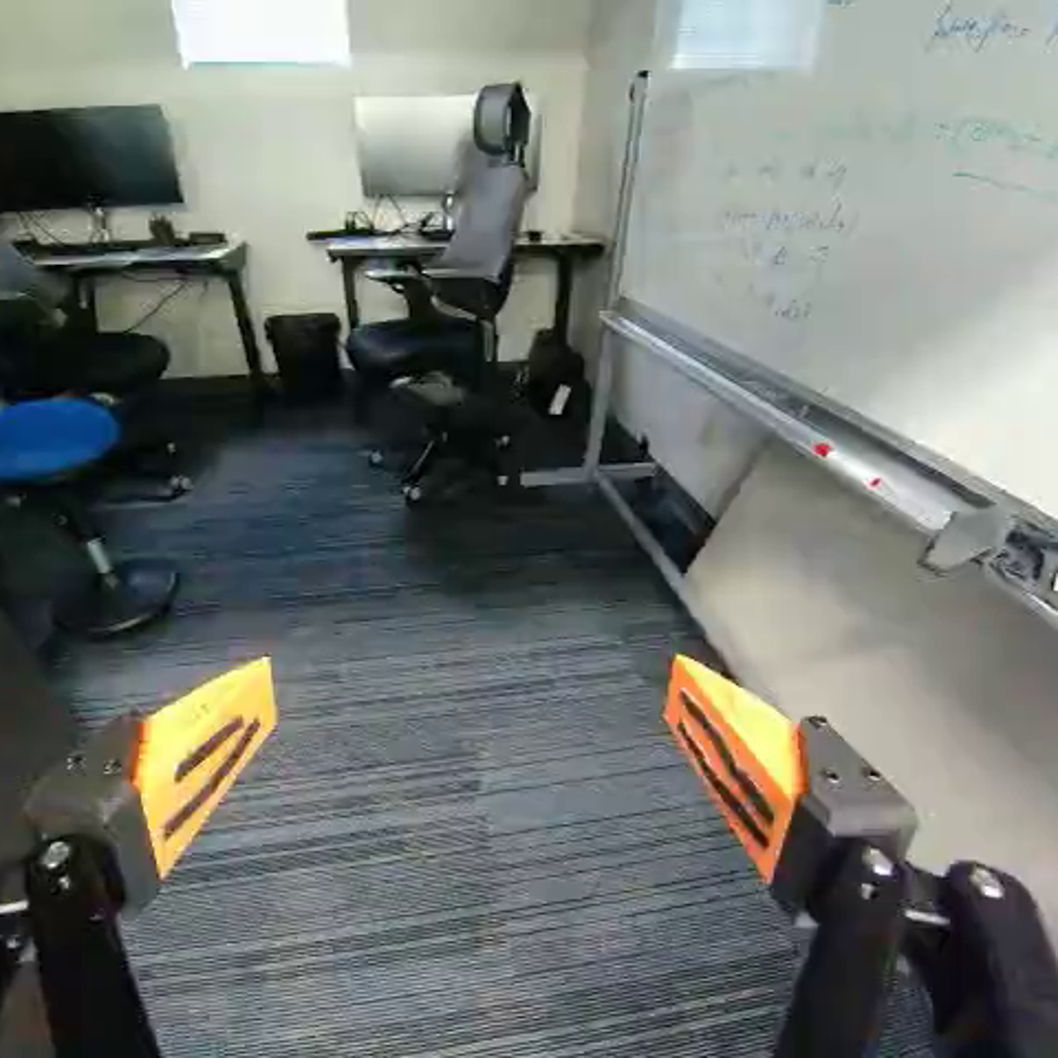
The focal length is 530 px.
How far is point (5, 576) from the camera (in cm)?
163.3
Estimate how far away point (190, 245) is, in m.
2.44
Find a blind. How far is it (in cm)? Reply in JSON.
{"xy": [221, 31], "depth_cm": 209.8}
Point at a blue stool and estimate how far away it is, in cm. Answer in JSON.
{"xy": [29, 450], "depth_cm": 113.2}
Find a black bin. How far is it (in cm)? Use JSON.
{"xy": [303, 340], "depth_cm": 264.1}
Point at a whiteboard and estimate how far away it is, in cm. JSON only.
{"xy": [902, 221], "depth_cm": 72.0}
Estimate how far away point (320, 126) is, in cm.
233.7
